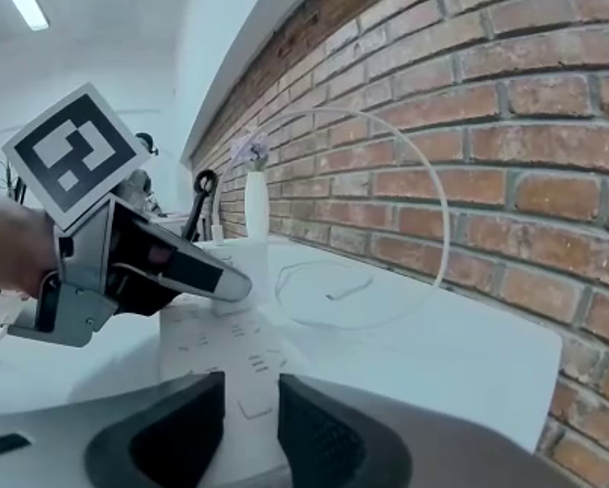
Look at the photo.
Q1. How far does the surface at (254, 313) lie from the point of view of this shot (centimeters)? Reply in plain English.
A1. Seen from the camera, the surface at (254, 313) lies at a depth of 19.0 centimeters.

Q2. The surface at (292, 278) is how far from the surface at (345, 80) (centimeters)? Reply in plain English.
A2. The surface at (292, 278) lies at a distance from the surface at (345, 80) of about 45.3 centimeters.

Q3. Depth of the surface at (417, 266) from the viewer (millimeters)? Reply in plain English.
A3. The surface at (417, 266) has a depth from the camera of 393 millimeters.

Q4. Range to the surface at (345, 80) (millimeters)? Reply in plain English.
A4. The camera sees the surface at (345, 80) at a depth of 476 millimeters.

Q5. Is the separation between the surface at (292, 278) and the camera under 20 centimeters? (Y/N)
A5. N

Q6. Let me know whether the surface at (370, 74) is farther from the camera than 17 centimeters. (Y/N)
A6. Y

